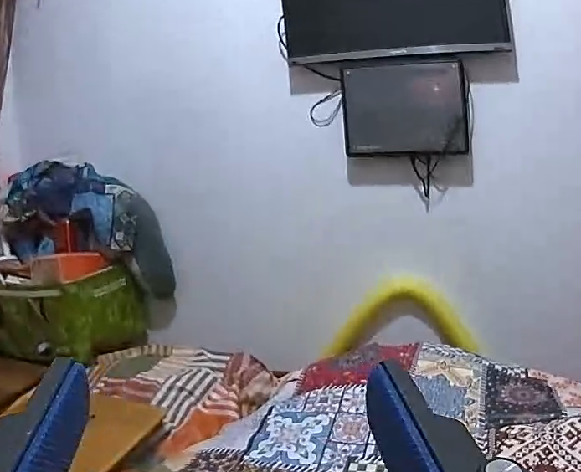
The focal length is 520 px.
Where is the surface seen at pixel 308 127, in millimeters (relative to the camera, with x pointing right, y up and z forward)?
(65, 367, 1732)

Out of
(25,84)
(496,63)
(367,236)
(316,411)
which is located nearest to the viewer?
(316,411)

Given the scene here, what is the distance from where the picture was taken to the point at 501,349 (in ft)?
5.46

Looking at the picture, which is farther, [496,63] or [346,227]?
[346,227]

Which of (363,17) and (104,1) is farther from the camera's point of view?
(104,1)

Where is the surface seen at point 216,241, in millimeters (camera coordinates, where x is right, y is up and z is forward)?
(-276, -20, 1922)

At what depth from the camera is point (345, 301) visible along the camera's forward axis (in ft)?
5.94

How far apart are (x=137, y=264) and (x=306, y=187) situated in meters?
0.70

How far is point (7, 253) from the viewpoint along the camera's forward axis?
1.80 m

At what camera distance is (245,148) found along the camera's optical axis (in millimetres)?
1817

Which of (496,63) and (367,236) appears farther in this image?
(367,236)

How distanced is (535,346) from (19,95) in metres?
2.39

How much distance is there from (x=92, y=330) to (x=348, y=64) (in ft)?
4.10

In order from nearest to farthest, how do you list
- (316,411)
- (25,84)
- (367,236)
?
(316,411), (367,236), (25,84)

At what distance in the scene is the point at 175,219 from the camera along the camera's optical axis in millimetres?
1959

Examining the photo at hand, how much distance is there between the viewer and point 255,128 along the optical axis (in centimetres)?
179.1

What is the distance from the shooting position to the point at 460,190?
1.61 m

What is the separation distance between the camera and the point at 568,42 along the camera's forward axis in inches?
55.10

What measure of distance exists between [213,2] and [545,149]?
125.7 cm

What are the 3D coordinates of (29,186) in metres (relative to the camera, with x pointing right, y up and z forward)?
(-1.014, 0.200, 1.837)

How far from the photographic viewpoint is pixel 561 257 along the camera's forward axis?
1545 mm

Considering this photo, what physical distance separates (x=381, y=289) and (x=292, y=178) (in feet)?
1.60

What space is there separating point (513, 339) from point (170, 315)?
4.351 feet
